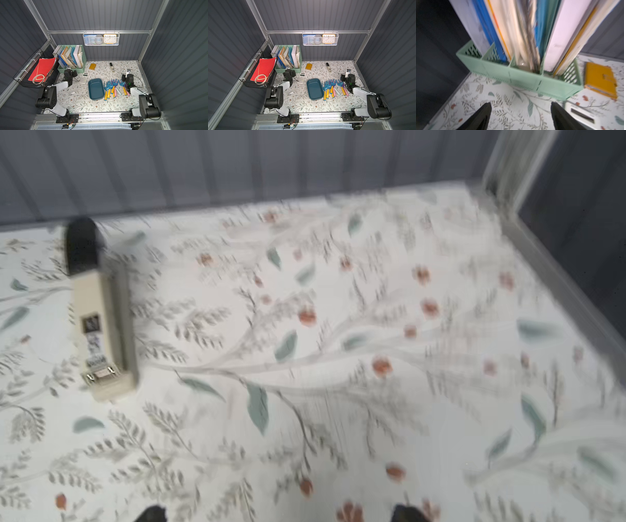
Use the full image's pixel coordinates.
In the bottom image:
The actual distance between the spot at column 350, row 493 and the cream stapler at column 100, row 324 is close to 20.8 centimetres.
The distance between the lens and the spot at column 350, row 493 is 22.4 centimetres.
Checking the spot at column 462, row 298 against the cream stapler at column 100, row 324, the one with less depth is the cream stapler at column 100, row 324.
